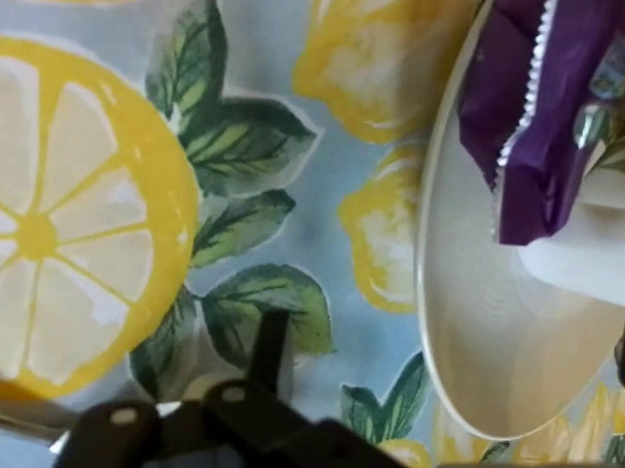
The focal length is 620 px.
Query: Please tell me the depth of the point at <50, 398> as seen from the camera. (in m) Use a full sentence.
Result: The point at <50, 398> sits 0.152m from the camera.
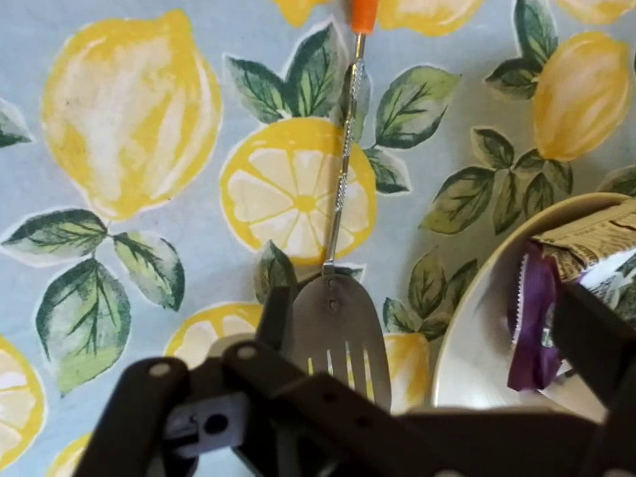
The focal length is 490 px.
Query: Please tell me the depth of the white plate at <460, 367> as seen from the camera. (in m) Use a full sentence.
Result: The white plate at <460, 367> sits 0.279m from the camera.
